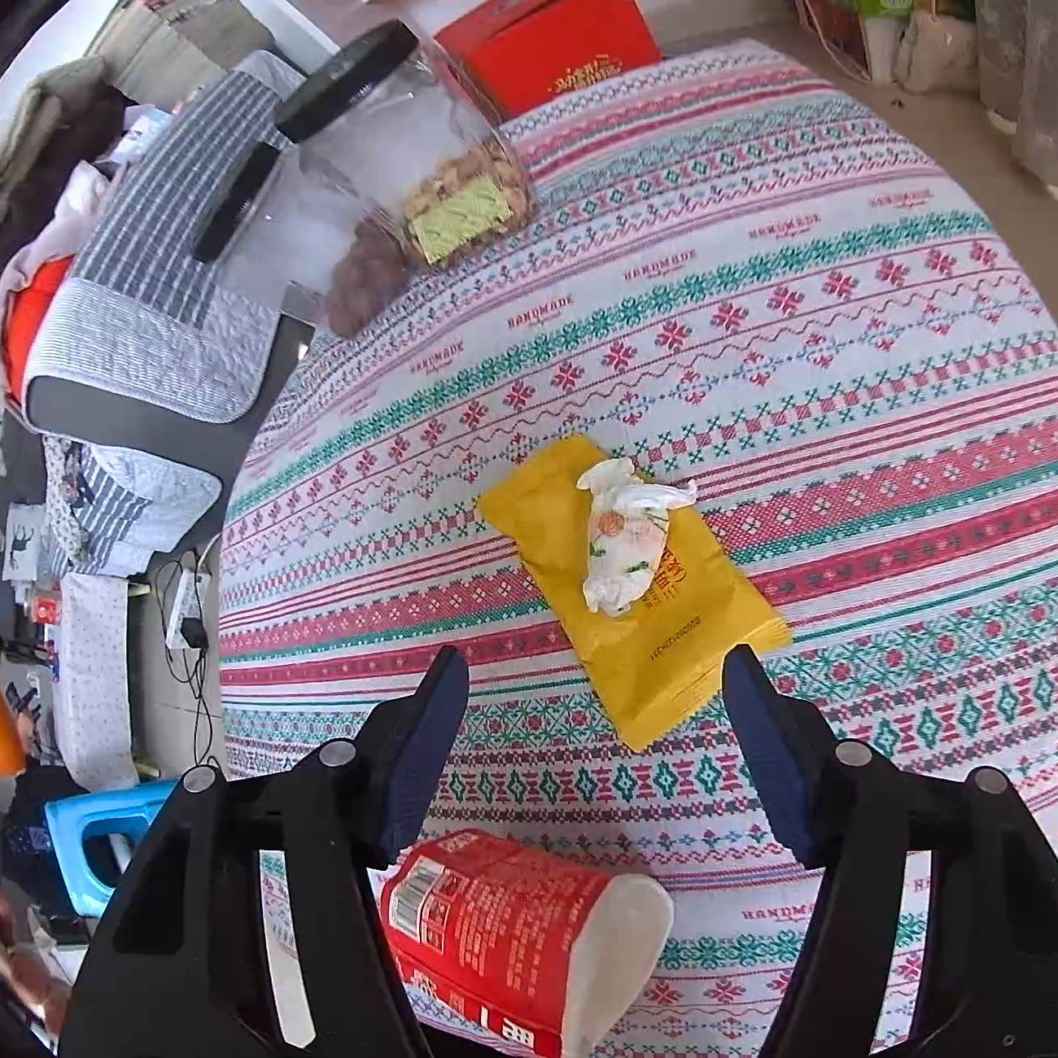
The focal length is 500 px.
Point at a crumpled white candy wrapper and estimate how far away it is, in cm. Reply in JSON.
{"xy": [626, 534], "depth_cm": 18.2}
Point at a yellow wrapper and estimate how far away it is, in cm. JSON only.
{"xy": [641, 609], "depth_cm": 19.5}
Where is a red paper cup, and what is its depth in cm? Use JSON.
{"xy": [516, 929], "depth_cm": 11.6}
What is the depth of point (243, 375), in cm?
47.6
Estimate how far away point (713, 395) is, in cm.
20.8
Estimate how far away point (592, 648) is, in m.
0.195
